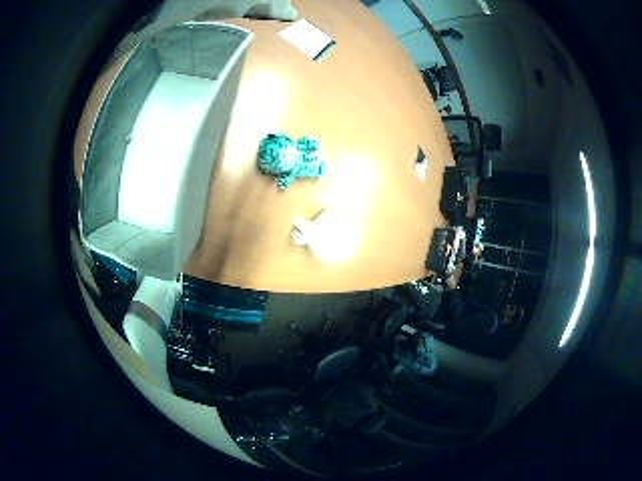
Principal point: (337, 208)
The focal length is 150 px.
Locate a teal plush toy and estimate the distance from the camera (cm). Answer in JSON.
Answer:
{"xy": [287, 157], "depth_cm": 26.5}

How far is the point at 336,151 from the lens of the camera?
0.411 metres

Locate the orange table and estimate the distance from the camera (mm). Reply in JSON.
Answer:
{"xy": [382, 149], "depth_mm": 539}

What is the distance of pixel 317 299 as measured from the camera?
4.403 feet

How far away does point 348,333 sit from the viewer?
171.5cm

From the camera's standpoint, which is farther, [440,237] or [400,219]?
[440,237]

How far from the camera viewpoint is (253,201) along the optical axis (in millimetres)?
295

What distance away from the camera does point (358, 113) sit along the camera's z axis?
44.7 centimetres

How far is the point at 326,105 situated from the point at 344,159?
165mm

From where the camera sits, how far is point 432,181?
0.935 metres

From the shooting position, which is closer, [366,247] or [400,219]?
[366,247]

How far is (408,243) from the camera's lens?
2.552 ft

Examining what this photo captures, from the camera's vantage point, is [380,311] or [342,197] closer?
[342,197]

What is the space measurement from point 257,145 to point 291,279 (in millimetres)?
344

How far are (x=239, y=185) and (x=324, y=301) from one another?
1539 millimetres

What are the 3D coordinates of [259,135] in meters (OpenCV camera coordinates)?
(-0.170, -0.149, 0.284)

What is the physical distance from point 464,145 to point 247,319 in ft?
13.306

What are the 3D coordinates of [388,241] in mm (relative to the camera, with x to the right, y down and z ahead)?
(221, 166, 634)

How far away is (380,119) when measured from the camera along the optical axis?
1.704 feet
